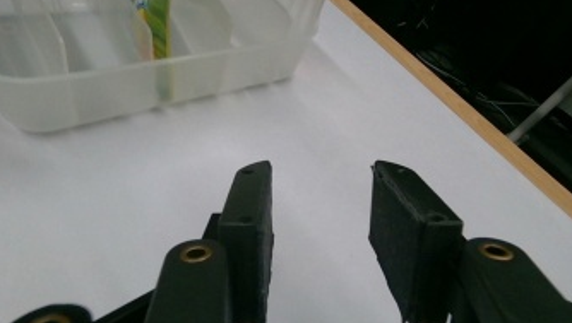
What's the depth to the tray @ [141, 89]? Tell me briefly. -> I'd say 9.2 inches.
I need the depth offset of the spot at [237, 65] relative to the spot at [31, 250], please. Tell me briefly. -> Depth difference is 3.5 inches.
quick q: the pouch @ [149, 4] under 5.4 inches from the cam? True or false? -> false
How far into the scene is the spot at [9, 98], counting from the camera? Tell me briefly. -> Looks like 7.6 inches.
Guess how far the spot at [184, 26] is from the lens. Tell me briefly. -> Looks like 12.5 inches.
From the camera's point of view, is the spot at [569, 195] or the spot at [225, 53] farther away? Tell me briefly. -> That's the spot at [569, 195].
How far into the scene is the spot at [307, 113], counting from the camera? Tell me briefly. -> Somewhere near 12.2 inches.
